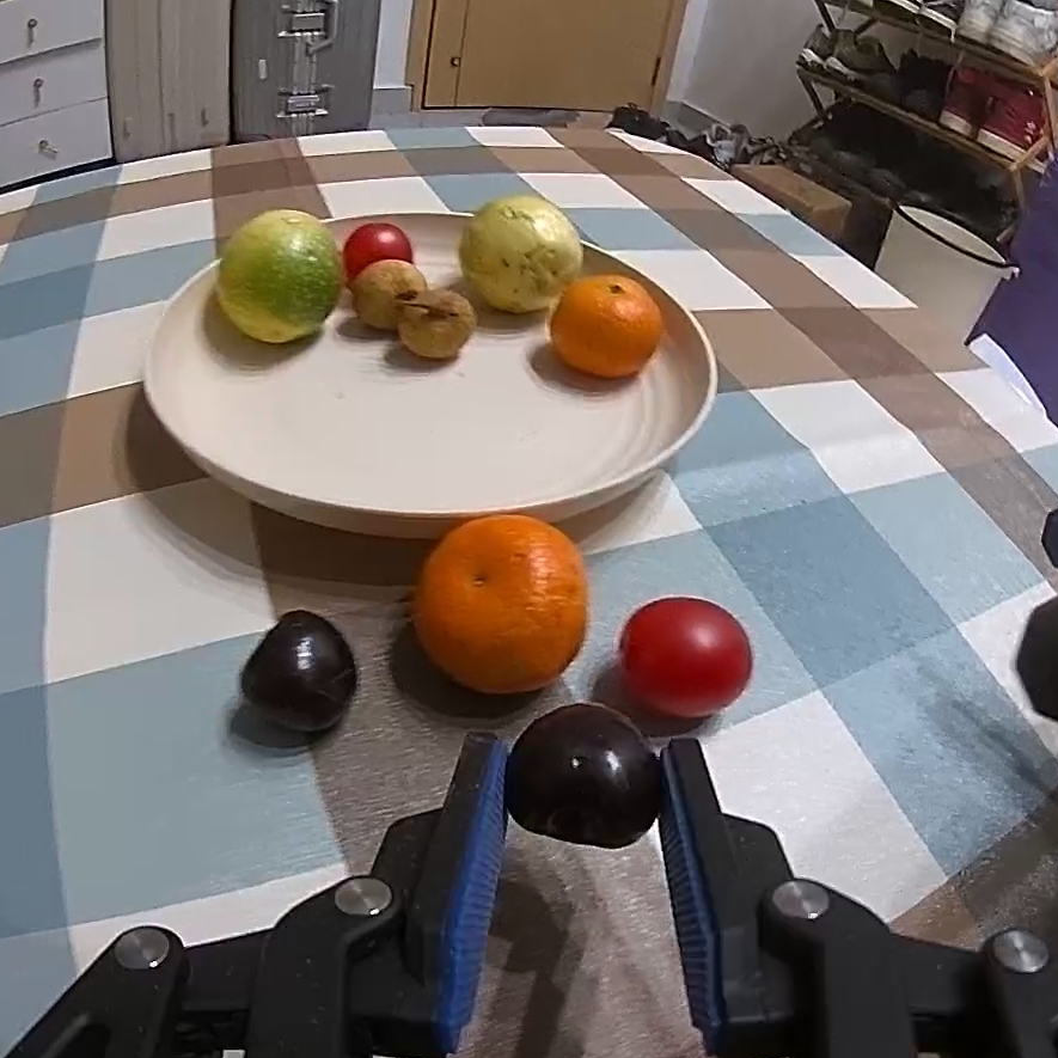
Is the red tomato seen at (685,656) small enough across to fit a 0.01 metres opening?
no
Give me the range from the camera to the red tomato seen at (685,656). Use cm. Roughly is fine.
Roughly 16 centimetres.
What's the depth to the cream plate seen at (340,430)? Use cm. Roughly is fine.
22 centimetres.
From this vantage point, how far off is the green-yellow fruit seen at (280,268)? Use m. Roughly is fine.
Looks like 0.22 metres.
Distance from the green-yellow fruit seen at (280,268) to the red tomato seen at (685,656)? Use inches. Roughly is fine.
The distance is about 7 inches.
